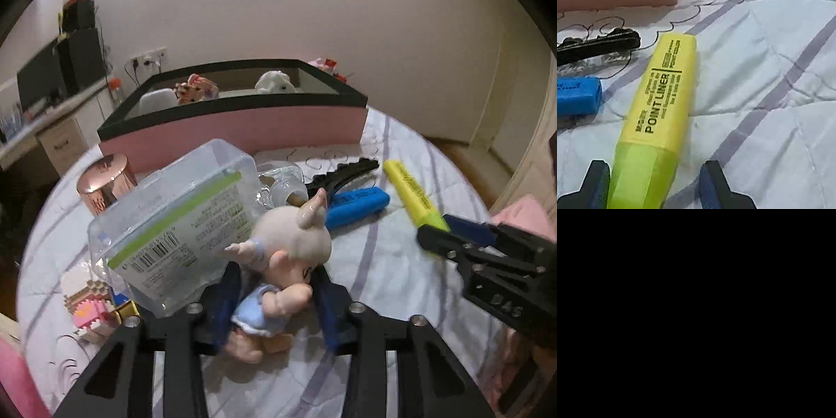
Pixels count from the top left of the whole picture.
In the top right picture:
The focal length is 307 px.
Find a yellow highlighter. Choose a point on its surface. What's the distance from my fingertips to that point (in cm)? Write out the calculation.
Where the fingertips would meet: at (655, 178), depth ≈ 12.9 cm
Yellow highlighter: at (653, 120), depth ≈ 12.0 cm
Forward = object depth - fingertip depth = 12.0 - 12.9 = -0.9 cm
Right of the fingertips ≈ -0.1 cm
Down from the fingertips ≈ -2.6 cm
Distance = sqrt(forward^2 + right^2 + down^2) = sqrt((-0.9)^2 + (-0.1)^2 + (-2.6)^2) = 2.8 cm
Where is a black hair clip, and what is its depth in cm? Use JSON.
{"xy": [559, 56], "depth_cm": 16.2}
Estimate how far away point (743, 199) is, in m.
0.09
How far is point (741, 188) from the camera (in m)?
0.11
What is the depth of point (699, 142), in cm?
12.9
